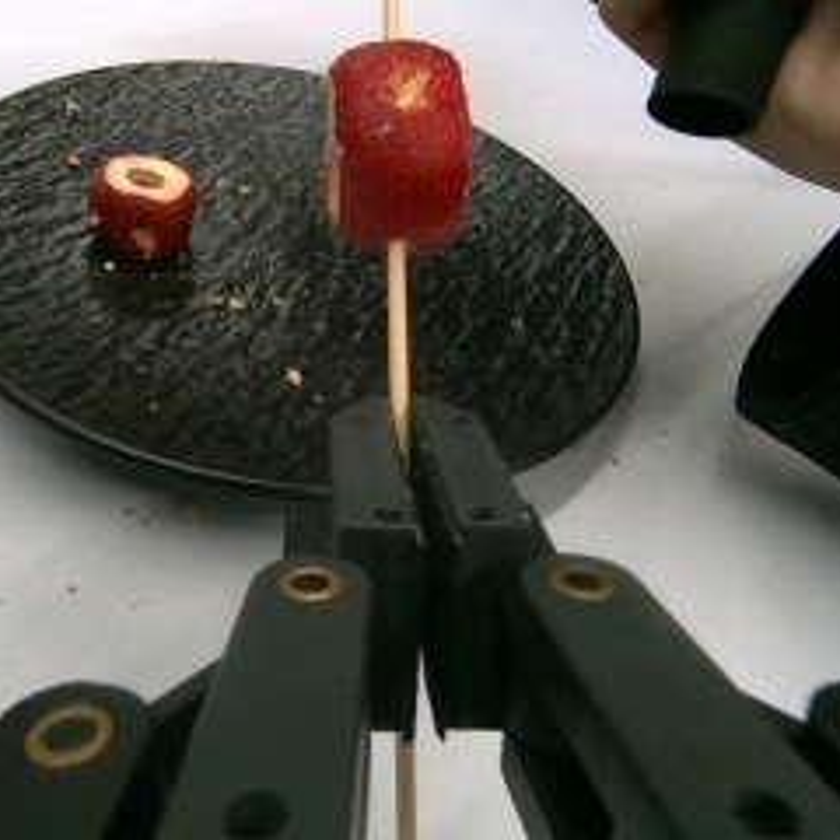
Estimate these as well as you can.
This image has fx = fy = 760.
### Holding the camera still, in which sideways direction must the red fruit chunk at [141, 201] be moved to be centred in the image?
Right

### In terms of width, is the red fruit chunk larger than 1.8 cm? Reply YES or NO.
YES

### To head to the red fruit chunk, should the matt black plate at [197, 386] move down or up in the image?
Up

